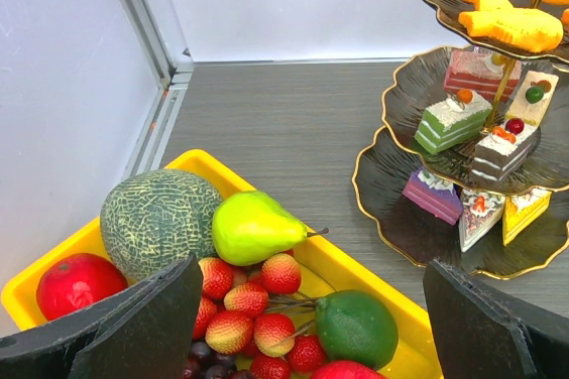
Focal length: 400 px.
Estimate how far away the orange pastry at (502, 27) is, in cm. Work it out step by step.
True size ≈ 5.8 cm
Opposite edges: (464, 25), (562, 32)
Size in the image = √((562 − 464)² + (32 − 25)²) = 98 px
Distance from the camera = focal length × true size / size in the image = 400 × 5.8 / 98 = 23.7 cm
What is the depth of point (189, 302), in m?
0.13
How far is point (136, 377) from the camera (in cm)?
9.5
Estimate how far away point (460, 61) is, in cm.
37.0
